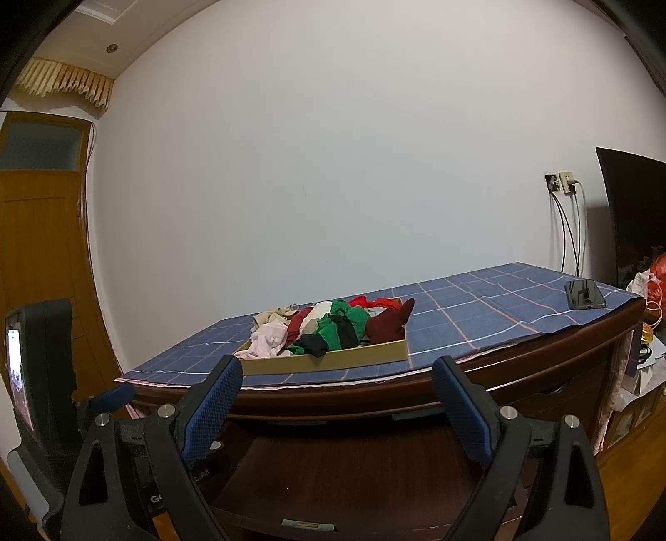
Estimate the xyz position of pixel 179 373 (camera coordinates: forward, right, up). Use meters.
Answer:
(0.420, -0.312, -0.175)

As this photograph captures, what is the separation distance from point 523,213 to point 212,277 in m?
1.161

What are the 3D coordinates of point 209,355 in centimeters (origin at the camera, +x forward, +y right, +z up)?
(51.3, -28.3, -15.7)

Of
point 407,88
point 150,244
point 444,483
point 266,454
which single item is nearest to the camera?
point 444,483

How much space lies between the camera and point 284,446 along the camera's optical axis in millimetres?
374

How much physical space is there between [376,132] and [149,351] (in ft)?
4.784

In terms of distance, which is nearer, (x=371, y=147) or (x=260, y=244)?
(x=371, y=147)

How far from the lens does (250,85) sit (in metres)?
0.717

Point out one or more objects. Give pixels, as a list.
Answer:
- black screen (633,217)
- dark phone (585,294)

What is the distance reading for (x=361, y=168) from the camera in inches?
29.21

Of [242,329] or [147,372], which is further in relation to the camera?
[242,329]

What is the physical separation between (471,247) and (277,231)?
2.103 feet

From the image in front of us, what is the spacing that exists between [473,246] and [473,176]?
0.761 feet

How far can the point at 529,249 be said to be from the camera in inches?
27.25

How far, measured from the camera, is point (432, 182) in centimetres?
71.4

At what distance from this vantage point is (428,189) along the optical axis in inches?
28.42

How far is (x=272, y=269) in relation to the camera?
86.4cm

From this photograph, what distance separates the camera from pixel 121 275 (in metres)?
1.025
